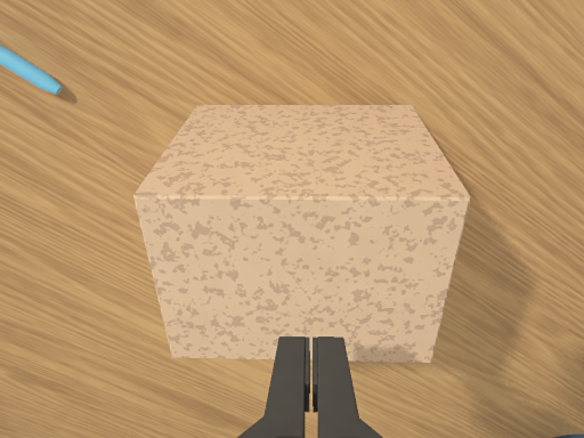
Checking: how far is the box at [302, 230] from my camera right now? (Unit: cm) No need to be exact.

14 cm

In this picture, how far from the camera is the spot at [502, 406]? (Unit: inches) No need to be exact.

13 in

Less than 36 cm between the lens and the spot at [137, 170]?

yep

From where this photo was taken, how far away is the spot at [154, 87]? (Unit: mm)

213 mm

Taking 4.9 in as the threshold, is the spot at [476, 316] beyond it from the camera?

yep

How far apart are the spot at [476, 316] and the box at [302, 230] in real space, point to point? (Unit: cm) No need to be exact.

20 cm

